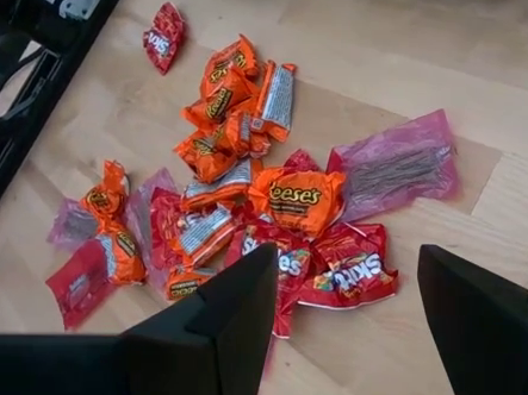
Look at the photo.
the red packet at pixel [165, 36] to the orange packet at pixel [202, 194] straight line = 9 inches.
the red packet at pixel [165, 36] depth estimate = 18 inches.
